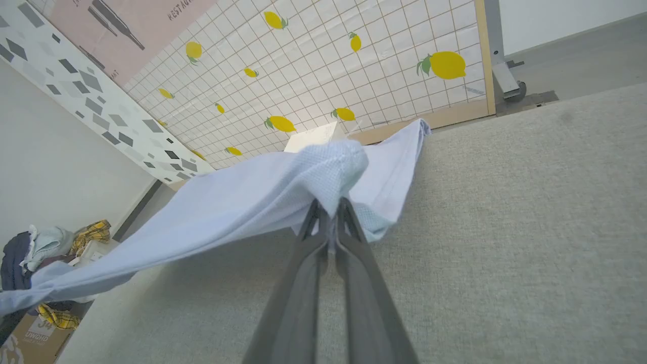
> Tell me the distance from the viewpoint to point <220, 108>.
0.992 m
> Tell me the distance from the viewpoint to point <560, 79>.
0.693 m
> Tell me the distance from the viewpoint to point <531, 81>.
0.741 m
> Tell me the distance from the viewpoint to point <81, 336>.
0.416 m
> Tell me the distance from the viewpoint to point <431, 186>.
0.249 m
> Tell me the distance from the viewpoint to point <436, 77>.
0.698 m
